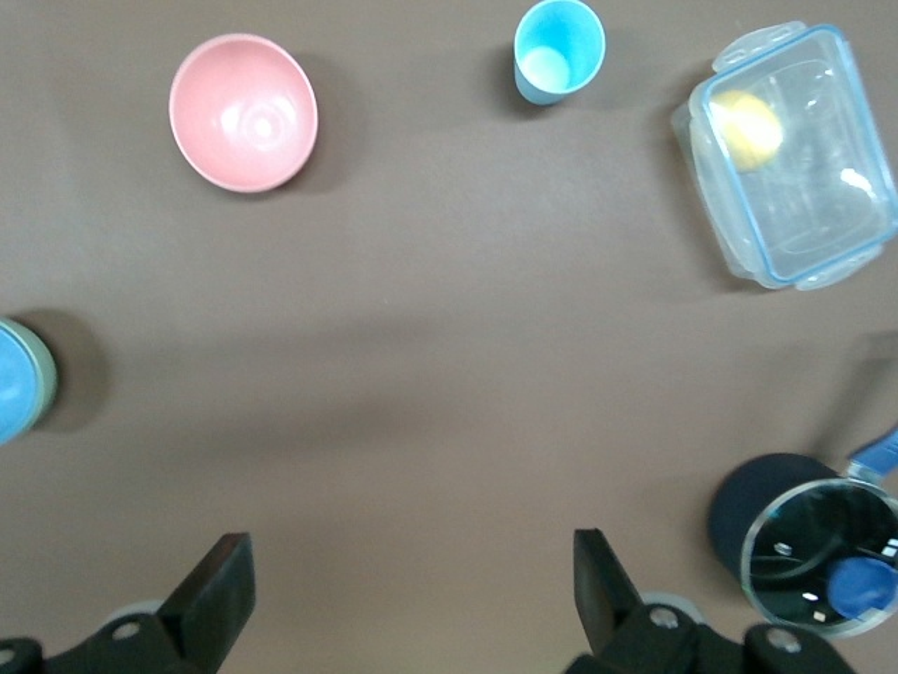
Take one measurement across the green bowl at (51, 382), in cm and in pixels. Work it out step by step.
Actual span ≈ 10.2 cm
Opposite edges: (28, 329), (28, 428)
Span in the image = 428 - 329 = 99 px
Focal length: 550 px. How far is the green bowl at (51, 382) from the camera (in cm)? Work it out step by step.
Distance from the camera = focal length * actual span / span in the image = 550 * 10.2 / 99 = 56.7 cm
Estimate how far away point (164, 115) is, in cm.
54.4
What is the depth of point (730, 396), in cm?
59.8
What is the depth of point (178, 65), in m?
0.536
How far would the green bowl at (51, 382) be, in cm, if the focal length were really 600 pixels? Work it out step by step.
Distance from the camera = focal length * actual span / span in the image = 600 * 10.2 / 99 = 61.8 cm
